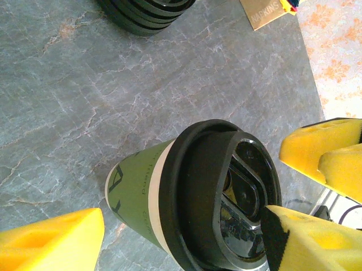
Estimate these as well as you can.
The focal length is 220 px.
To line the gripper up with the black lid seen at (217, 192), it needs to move 15 mm to the right.
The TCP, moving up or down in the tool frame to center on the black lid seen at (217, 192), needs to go 10 mm up.
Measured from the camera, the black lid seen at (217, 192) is 93 mm away.
